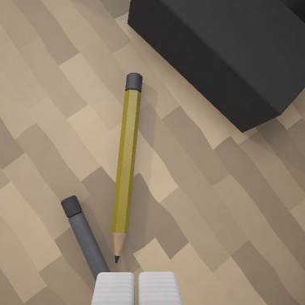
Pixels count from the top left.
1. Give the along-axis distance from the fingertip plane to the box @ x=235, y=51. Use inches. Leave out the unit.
3.3
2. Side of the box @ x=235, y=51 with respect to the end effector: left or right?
right
